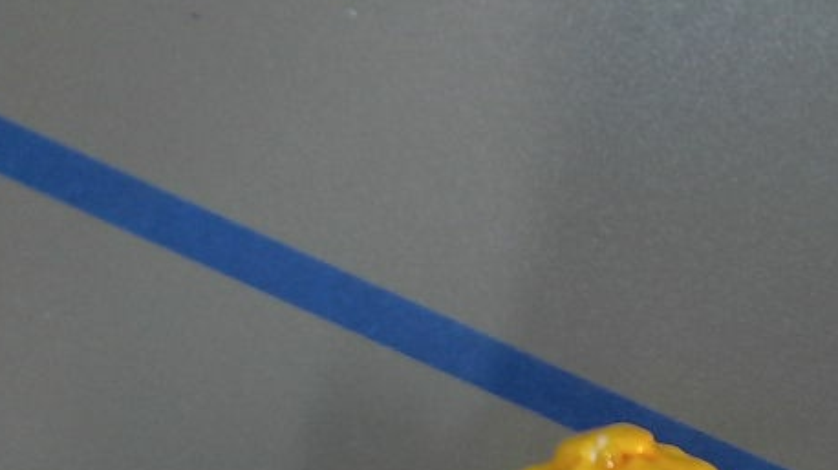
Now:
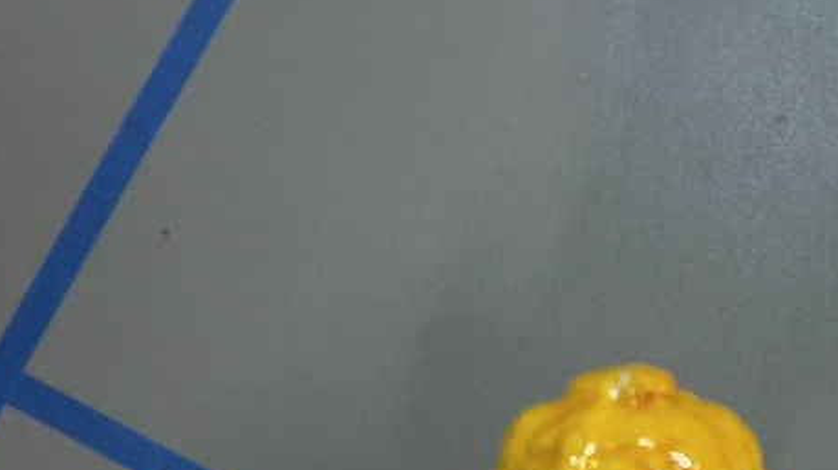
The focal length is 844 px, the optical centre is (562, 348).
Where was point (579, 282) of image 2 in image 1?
out of view
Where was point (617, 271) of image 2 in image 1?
out of view
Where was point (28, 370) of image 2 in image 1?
out of view
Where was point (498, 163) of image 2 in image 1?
out of view
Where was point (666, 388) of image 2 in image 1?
moved
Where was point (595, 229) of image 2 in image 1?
out of view
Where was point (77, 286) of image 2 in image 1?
out of view
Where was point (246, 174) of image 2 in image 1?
out of view
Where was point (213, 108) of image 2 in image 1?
out of view
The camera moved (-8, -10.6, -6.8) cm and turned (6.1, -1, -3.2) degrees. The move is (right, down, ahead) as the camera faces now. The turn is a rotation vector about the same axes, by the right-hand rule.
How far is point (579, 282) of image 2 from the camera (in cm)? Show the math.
In image 1: out of view, so can't triangulate
Depth ≈ 23.2 cm
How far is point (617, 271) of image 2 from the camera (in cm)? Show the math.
In image 1: out of view, so can't triangulate
Depth ≈ 23.2 cm
